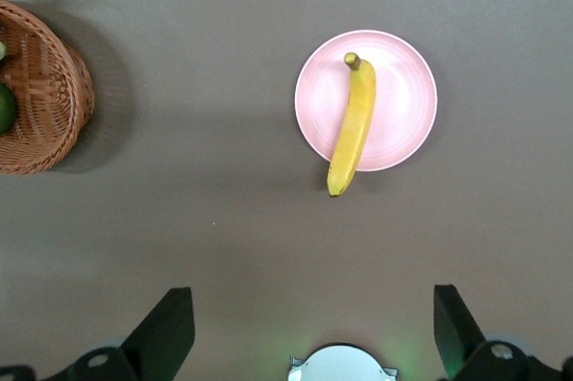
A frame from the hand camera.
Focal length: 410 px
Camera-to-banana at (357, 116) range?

56.4 cm

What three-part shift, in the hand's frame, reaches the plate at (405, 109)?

Right by 10.6 cm / up by 6.2 cm / forward by 42.6 cm

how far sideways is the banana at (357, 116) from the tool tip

Right by 3.8 cm

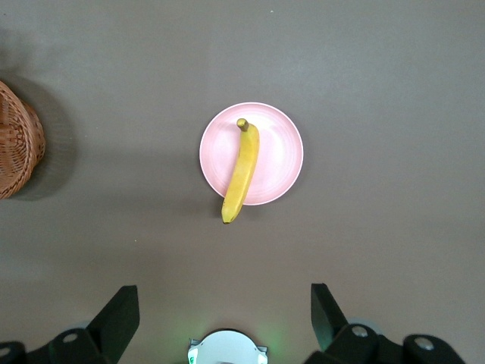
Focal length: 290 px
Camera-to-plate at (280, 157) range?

57.3 cm

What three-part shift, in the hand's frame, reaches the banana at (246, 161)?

Right by 1.9 cm / up by 5.6 cm / forward by 39.1 cm

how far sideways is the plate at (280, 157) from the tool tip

Right by 8.6 cm

